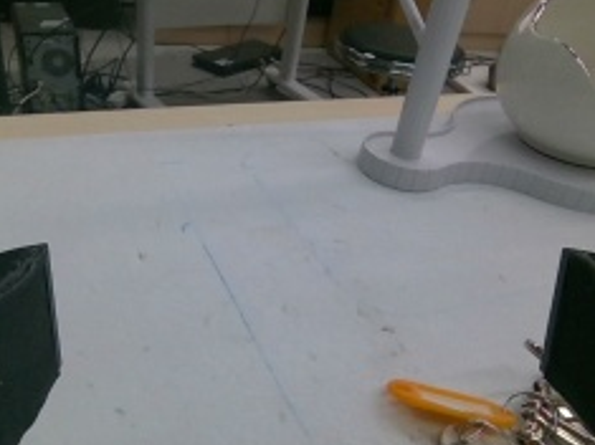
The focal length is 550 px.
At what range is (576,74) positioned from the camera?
0.354 meters

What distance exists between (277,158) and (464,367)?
188 mm

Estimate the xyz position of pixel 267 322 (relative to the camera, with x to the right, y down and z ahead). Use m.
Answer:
(-0.014, 0.044, 0.243)

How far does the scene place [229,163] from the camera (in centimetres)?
35.7

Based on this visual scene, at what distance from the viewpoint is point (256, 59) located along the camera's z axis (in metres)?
2.319

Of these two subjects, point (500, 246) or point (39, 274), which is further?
point (500, 246)

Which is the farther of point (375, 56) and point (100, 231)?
point (375, 56)

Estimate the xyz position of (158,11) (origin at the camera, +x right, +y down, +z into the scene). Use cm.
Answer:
(-44.9, -67.6, 174.5)

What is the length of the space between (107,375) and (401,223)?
191mm

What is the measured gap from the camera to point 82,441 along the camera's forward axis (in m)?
0.181

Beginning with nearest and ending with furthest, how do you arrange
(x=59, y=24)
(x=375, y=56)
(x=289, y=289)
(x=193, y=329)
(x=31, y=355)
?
1. (x=31, y=355)
2. (x=193, y=329)
3. (x=289, y=289)
4. (x=375, y=56)
5. (x=59, y=24)

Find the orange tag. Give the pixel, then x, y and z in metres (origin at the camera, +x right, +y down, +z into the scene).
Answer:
[449, 400], at (0.056, 0.067, 0.210)

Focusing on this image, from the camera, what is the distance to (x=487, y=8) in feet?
9.782

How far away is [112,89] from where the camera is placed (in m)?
1.887

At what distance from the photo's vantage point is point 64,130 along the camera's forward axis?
38.4cm

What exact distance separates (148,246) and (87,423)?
10.4 centimetres

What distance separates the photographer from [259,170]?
13.96 inches

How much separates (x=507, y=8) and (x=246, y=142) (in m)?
3.056
